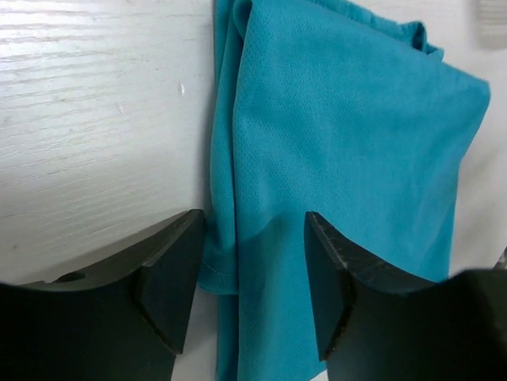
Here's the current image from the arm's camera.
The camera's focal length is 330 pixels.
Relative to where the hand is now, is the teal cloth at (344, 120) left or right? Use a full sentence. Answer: The side of the gripper that the teal cloth at (344, 120) is on is the right.
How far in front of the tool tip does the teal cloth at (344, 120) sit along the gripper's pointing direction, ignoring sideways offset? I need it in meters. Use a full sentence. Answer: Depth-wise, along the approach, the teal cloth at (344, 120) lies in front of the fingers by 0.067 m.
